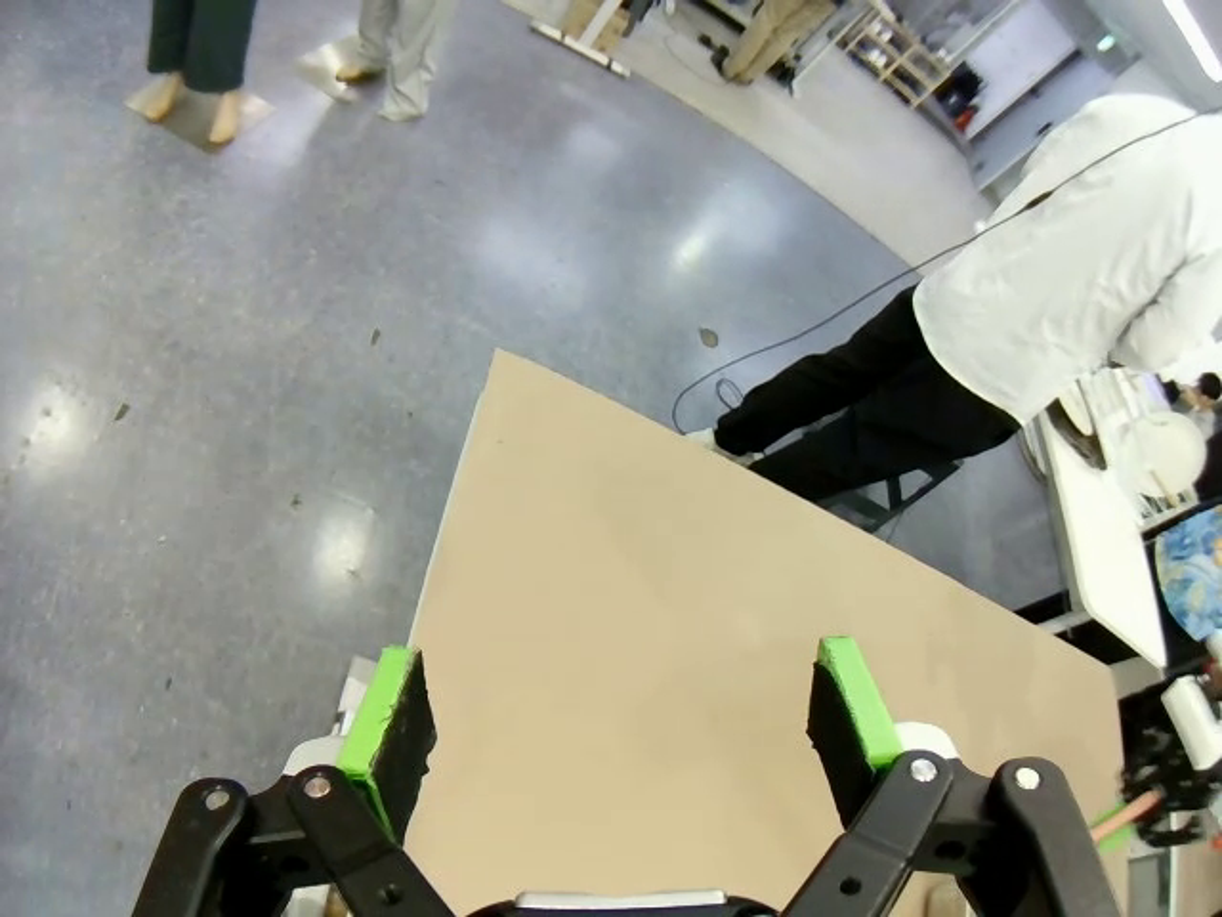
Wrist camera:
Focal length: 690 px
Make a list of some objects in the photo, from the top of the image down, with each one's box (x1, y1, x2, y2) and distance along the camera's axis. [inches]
- mannequin leg: [336, 0, 399, 82]; 71.0 in
- mannequin leg: [380, 0, 458, 120]; 62.0 in
- mannequin leg: [141, 0, 193, 122]; 54.5 in
- mannequin leg: [183, 0, 256, 143]; 48.2 in
- black cable: [714, 378, 743, 409]; 81.0 in
- white table: [1033, 415, 1167, 669]; 48.6 in
- black stool: [827, 460, 962, 533]; 84.2 in
- blue patterned cloth: [1155, 506, 1222, 640]; 56.3 in

